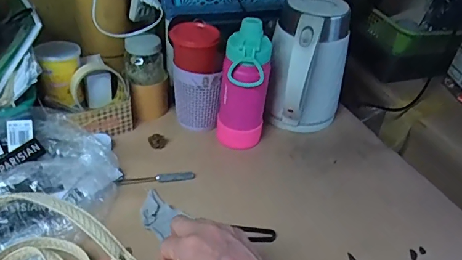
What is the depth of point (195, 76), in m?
0.62
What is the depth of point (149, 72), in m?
0.65
